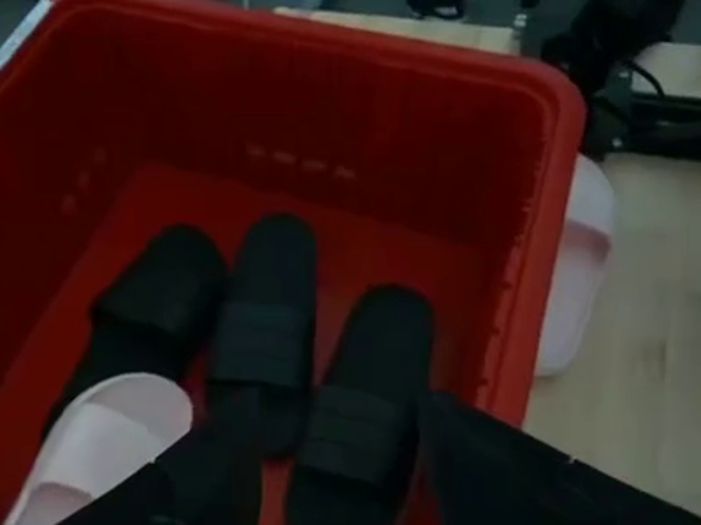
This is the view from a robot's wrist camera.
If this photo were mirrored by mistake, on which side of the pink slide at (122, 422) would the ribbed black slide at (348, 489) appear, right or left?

left

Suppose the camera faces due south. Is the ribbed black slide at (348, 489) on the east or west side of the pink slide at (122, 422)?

west

